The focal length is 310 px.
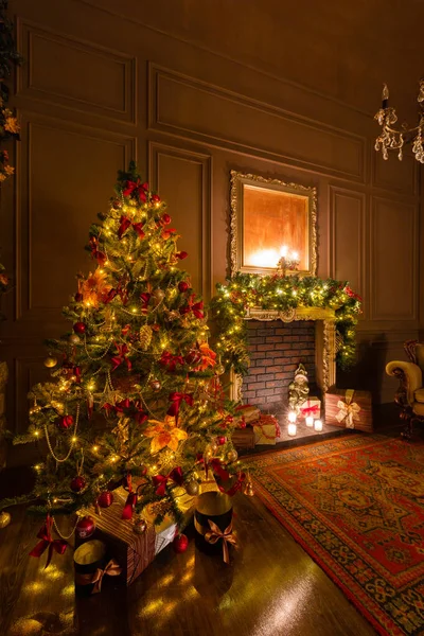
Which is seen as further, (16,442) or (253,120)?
(253,120)

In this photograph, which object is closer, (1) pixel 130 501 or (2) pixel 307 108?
(1) pixel 130 501

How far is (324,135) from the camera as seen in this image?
162 inches

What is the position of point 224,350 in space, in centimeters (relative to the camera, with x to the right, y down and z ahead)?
(13, 33, 320)

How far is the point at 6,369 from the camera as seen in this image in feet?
8.11

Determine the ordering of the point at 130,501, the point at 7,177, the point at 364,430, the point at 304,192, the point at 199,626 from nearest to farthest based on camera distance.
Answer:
the point at 199,626 < the point at 130,501 < the point at 7,177 < the point at 364,430 < the point at 304,192

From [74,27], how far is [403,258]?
4945 millimetres

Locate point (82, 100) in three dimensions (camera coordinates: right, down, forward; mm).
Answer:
(-1212, -2033, 2893)

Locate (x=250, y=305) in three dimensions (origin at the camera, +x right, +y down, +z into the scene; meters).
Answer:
(0.41, -0.13, 3.31)

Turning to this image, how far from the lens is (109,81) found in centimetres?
301

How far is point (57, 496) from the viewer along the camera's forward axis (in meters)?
1.54

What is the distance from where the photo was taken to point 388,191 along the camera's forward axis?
463cm

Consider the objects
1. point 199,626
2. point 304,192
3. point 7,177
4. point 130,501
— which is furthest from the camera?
point 304,192

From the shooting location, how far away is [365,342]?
440 centimetres

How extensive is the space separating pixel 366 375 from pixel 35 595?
4.25 metres

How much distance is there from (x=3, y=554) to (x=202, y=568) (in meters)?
1.02

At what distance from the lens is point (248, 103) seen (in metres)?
3.62

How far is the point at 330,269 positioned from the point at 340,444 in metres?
2.24

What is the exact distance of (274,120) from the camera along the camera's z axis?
12.4ft

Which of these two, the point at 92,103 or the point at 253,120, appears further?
the point at 253,120

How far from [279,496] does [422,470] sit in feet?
4.17

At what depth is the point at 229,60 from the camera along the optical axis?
3.50 metres

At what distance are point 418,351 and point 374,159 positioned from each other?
291 centimetres
